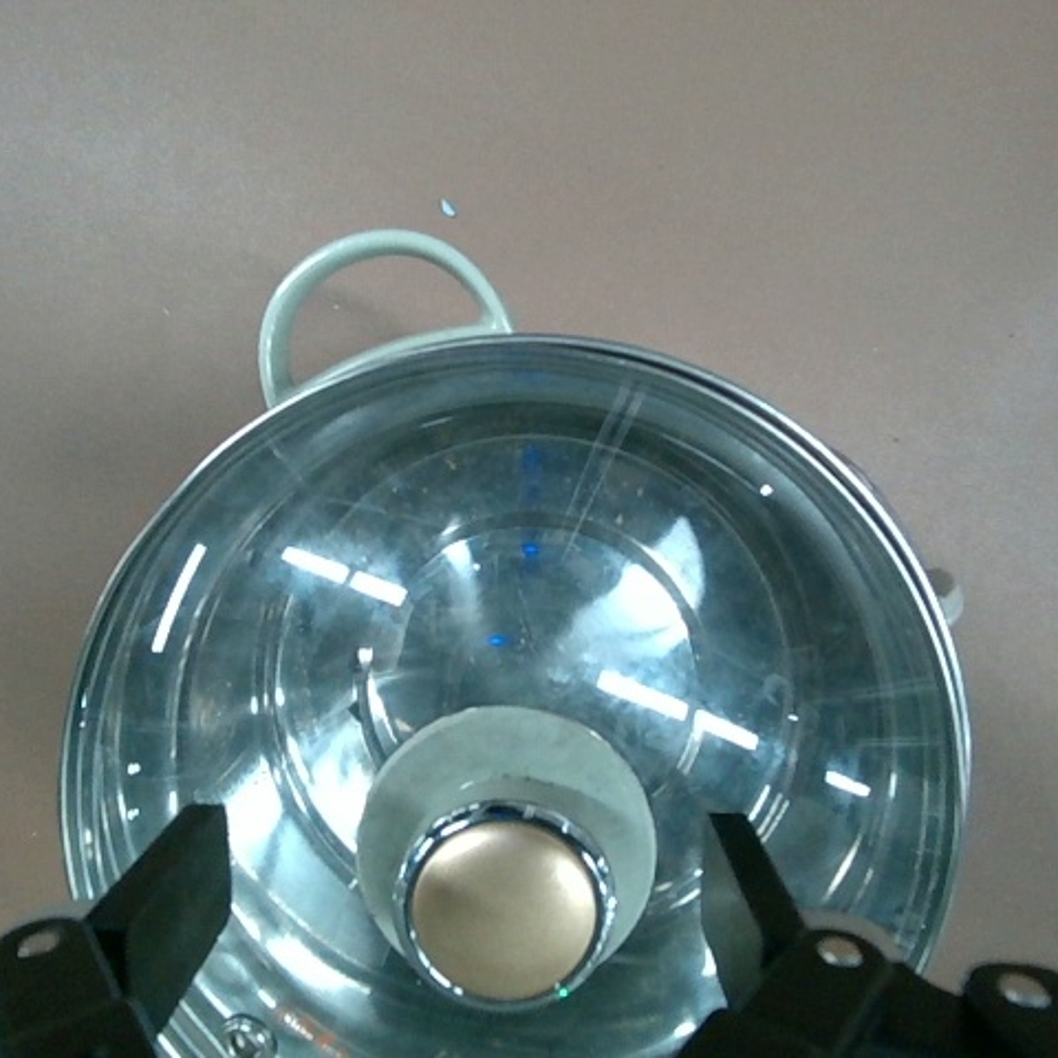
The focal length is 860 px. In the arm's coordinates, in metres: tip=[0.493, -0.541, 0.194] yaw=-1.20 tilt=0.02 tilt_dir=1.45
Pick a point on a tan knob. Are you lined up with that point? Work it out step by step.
Tan knob: pixel (505, 898)
Where the gripper would land: (470, 842)
Offset right in the image ~ 0.006 m
Offset up in the image ~ -0.011 m
Image right, in the arm's axes = (cos(yaw), sin(yaw)) = (cos(-1.20), sin(-1.20)) = (0.362, -0.932)
Image up, in the arm's axes = (-sin(yaw), cos(yaw)) = (0.932, 0.362)
Move = offset right * image right + offset up * image up = 0.006 * (0.362, -0.932) + (-0.011) * (0.932, 0.362) = (-0.008, -0.010) m
Goal = tip + move = (0.493, -0.541) + (-0.008, -0.010) = (0.485, -0.551) m
Distance to move = sqrt((-0.008)**2 + (-0.010)**2) = 0.013 m
Lined up (within 0.02 m)? 0.013 < 0.02, so yes
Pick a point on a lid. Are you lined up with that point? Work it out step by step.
Lid: pixel (565, 527)
Where the gripper would land: (470, 842)
Offset right in the image ~ 0.024 m
Offset up in the image ~ 0.053 m
Image right, in the arm's axes = (cos(yaw), sin(yaw)) = (cos(-1.20), sin(-1.20)) = (0.362, -0.932)
Image up, in the arm's axes = (-sin(yaw), cos(yaw)) = (0.932, 0.362)
Move = offset right * image right + offset up * image up = 0.024 * (0.362, -0.932) + 0.053 * (0.932, 0.362) = (0.058, -0.003) m
Goal = tip + move = (0.493, -0.541) + (0.058, -0.003) = (0.551, -0.544) m
Distance to move = sqrt(0.058**2 + (-0.003)**2) = 0.058 m
Lined up (within 0.02 m)? 0.058 >= 0.02, so no
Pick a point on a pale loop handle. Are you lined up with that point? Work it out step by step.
Pale loop handle: pixel (360, 247)
Where the gripper would land: (470, 842)
Offset right in the image ~ -0.041 m
Offset up in the image ~ 0.147 m
Image right, in the arm's axes = (cos(yaw), sin(yaw)) = (cos(-1.20), sin(-1.20)) = (0.362, -0.932)
Image up, in the arm's axes = (-sin(yaw), cos(yaw)) = (0.932, 0.362)
Move = offset right * image right + offset up * image up = -0.041 * (0.362, -0.932) + 0.147 * (0.932, 0.362) = (0.122, 0.091) m
Goal = tip + move = (0.493, -0.541) + (0.122, 0.091) = (0.615, -0.450) m
Distance to move = sqrt(0.122**2 + 0.091**2) = 0.152 m
Lined up (within 0.02 m)? 0.152 >= 0.02, so no
